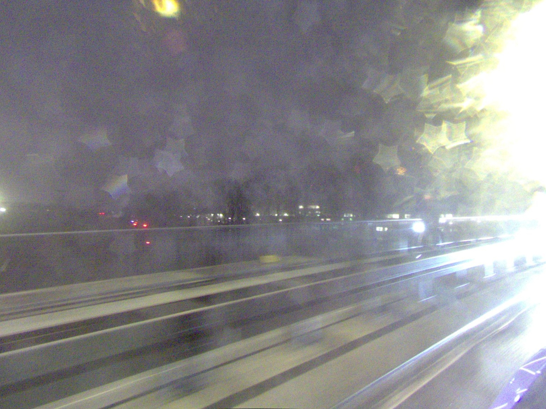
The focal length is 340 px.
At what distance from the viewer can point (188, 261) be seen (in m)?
67.7

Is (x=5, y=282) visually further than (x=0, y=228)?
Yes

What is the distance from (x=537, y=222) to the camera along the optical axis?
17.3 meters

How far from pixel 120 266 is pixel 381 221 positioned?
6146 cm

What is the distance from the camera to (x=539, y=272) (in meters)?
7.25

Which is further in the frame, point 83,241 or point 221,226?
point 221,226

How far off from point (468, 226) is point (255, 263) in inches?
2198

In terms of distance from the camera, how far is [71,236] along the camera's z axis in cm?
427

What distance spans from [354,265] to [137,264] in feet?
135

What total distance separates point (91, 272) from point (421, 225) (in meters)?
57.4

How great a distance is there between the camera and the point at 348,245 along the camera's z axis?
8454 millimetres

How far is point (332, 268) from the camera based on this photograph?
199 feet

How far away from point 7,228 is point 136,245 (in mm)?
1594

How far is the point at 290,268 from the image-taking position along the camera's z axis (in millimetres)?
60660

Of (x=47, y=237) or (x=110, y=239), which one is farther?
(x=110, y=239)

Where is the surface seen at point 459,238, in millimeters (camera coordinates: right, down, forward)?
(6708, 1173, 12546)

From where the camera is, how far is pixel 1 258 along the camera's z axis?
381cm

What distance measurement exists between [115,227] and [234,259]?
67.3 m

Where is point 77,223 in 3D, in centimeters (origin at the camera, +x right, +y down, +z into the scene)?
(-264, 25, 449)

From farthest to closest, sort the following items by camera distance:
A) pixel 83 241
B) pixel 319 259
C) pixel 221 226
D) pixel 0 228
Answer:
pixel 319 259 → pixel 221 226 → pixel 83 241 → pixel 0 228

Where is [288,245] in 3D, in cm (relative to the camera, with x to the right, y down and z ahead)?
(32, 83, 722)

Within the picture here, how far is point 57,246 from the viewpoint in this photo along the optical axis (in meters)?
4.28

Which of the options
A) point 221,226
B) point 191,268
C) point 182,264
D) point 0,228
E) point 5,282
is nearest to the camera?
point 0,228
